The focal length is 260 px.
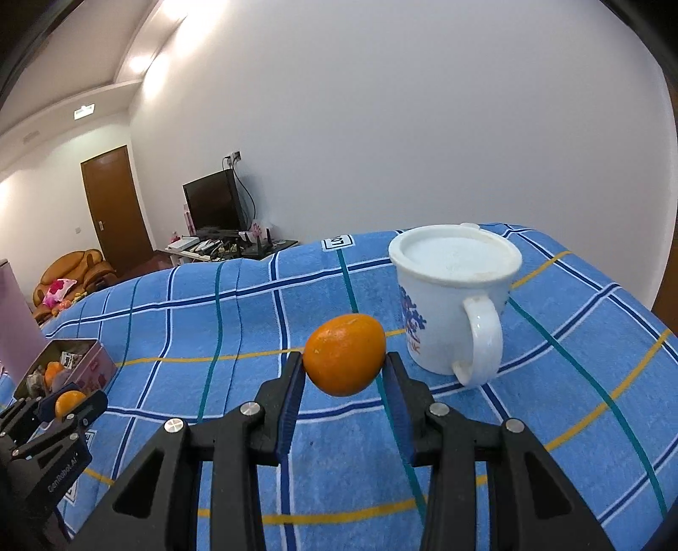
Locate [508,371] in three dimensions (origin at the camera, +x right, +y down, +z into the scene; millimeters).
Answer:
(138, 65, 177)

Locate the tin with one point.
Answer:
(93, 369)

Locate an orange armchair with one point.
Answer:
(72, 271)

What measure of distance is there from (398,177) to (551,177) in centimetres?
67.3

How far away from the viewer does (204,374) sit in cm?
22.5

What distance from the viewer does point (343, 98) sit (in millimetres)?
986

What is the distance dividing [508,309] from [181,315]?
0.37 meters

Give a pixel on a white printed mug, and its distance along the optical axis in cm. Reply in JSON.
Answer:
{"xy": [454, 297], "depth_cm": 14.8}

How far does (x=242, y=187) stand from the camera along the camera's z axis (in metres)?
1.64

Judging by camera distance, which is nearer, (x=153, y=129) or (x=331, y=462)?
(x=331, y=462)

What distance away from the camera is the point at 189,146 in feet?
5.90

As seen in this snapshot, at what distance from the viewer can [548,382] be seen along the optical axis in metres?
0.15

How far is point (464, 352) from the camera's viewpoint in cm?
17.2

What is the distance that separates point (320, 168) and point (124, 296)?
1185 mm

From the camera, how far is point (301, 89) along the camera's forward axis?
3.456 feet

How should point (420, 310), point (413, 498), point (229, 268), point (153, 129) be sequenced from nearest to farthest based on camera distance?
point (413, 498), point (420, 310), point (229, 268), point (153, 129)

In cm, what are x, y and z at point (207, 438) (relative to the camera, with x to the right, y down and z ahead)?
(-4.1, 4.5, 6.3)

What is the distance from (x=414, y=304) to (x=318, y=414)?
107 millimetres

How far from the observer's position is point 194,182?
172.2cm

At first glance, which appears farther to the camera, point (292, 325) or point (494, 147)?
point (494, 147)
